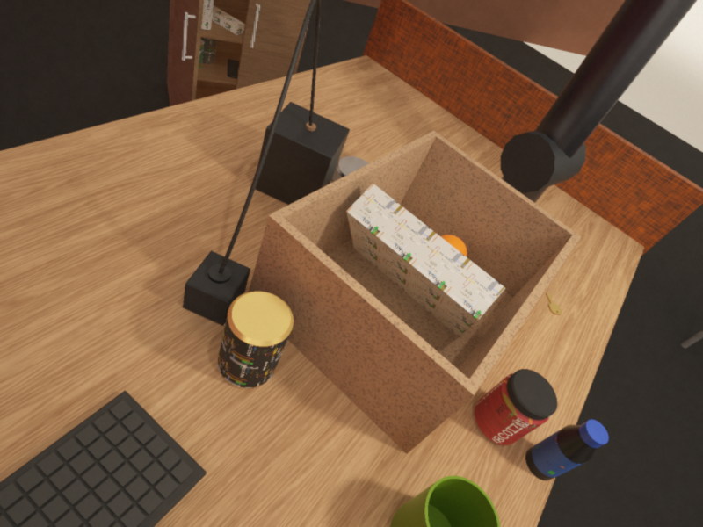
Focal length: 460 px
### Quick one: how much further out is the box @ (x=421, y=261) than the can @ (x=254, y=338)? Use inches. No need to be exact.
Roughly 5 in.

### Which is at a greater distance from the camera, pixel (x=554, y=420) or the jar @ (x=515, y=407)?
Pixel (x=554, y=420) is further away.

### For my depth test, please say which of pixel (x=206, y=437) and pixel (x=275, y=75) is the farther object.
Pixel (x=275, y=75) sits farther back.

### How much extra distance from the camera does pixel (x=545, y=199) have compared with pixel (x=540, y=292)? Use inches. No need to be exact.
Roughly 20 in farther from the camera.

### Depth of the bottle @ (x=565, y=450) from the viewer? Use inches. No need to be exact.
It's roughly 23 in from the lens.

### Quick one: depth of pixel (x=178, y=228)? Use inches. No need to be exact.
Looks like 28 in.

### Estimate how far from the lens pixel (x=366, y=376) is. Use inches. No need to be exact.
22 in.

